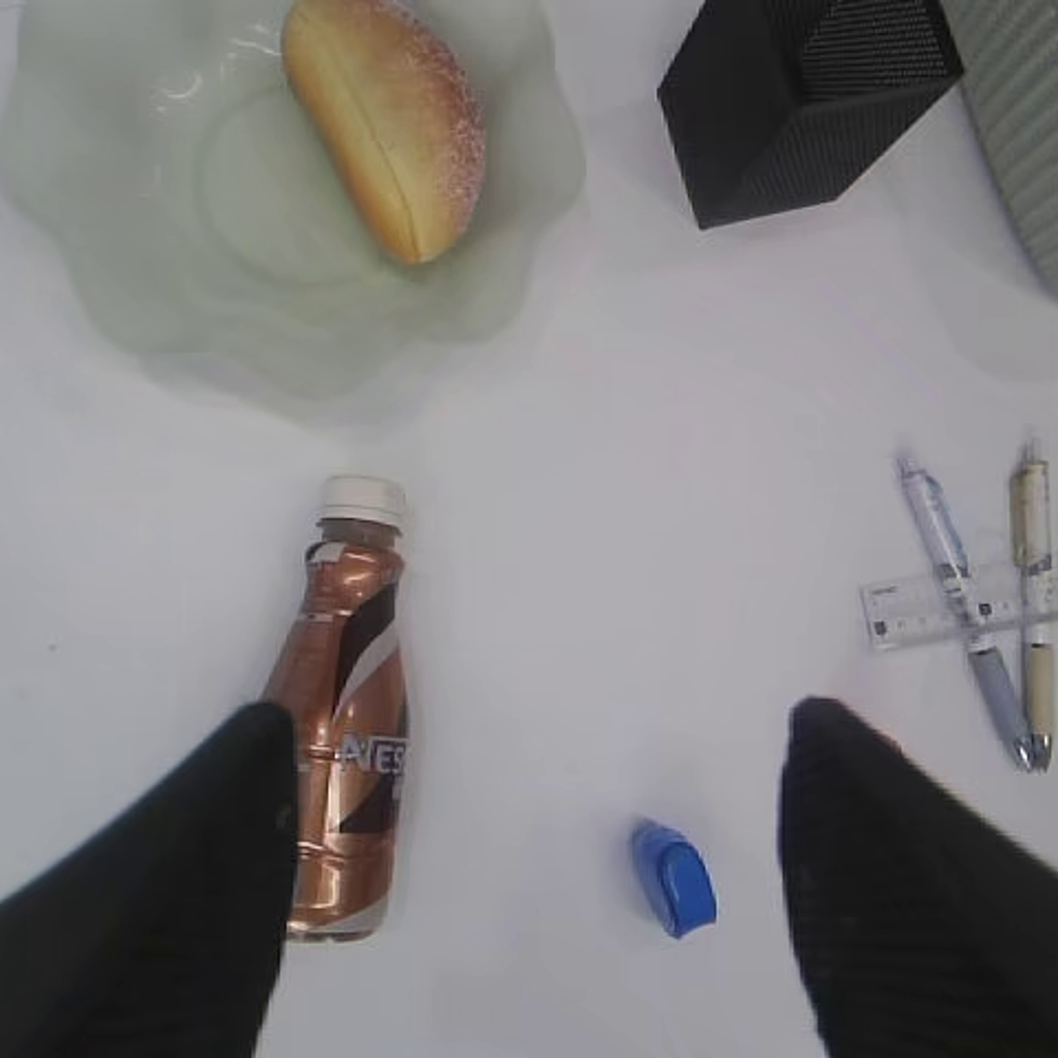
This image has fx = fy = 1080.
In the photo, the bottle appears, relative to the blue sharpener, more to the left.
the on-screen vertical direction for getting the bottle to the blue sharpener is down
